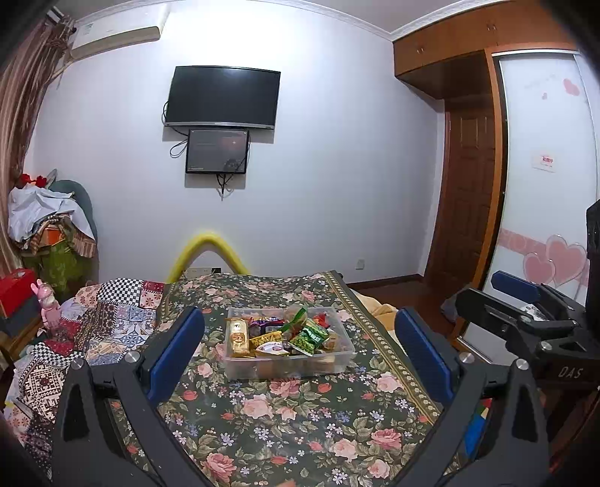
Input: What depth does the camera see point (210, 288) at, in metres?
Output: 0.73 m or so.
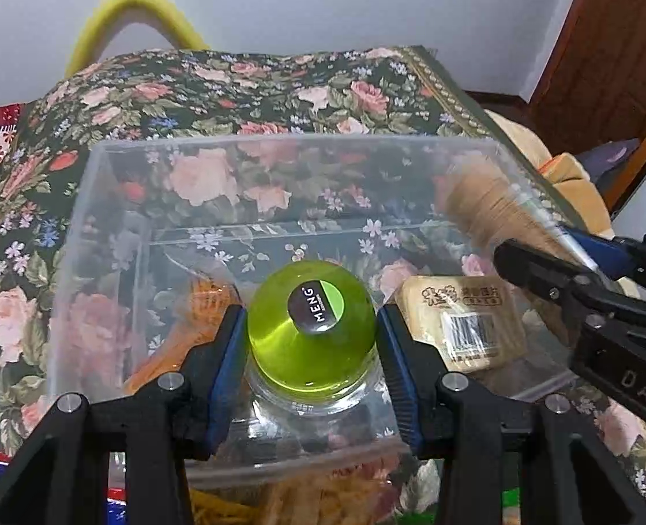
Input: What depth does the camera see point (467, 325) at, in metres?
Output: 0.17 m or so.
